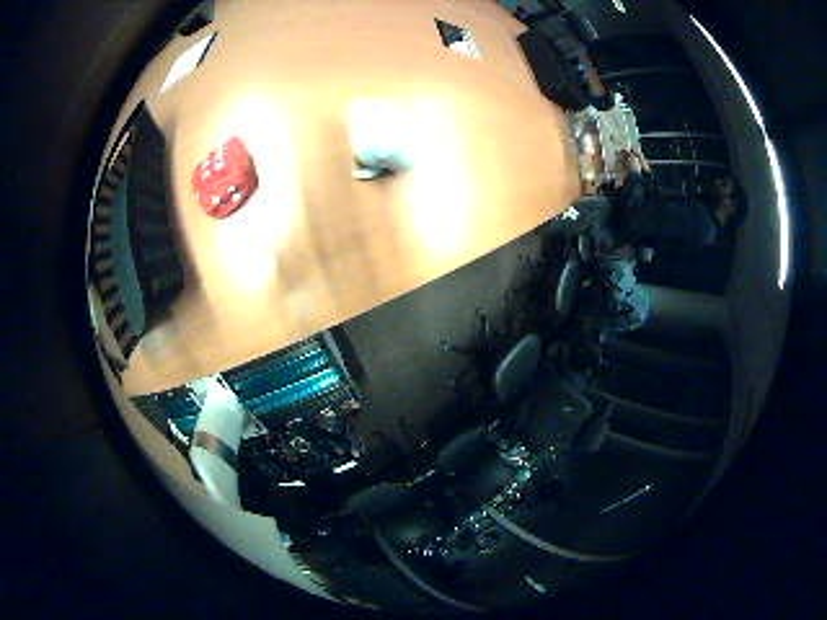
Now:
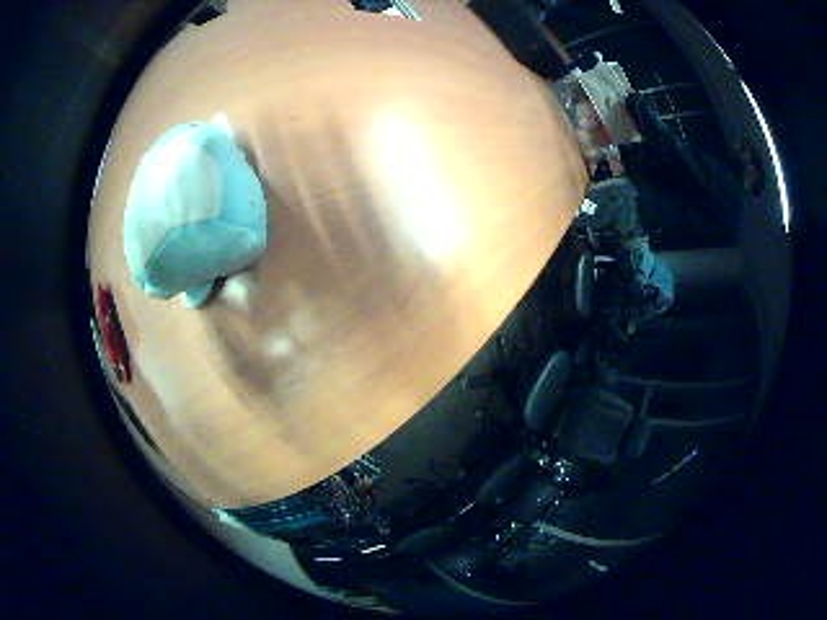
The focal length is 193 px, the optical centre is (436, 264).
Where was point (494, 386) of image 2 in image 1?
[470, 361]
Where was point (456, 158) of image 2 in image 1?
[482, 157]
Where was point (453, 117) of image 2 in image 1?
[485, 134]
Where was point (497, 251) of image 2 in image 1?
[494, 210]
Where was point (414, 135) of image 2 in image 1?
[465, 140]
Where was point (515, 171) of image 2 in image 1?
[515, 172]
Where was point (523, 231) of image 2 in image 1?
[512, 206]
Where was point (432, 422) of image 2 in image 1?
[411, 377]
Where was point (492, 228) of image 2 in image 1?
[493, 197]
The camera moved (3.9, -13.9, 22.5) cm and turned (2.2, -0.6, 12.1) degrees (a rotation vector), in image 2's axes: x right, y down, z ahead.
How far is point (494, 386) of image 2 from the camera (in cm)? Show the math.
In image 1: (470, 361)
Lens distortion: too large to triangulate
Depth ≈ 139.9 cm
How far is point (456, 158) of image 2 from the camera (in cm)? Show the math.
In image 1: (482, 157)
Lens distortion: too large to triangulate
Depth ≈ 24.6 cm
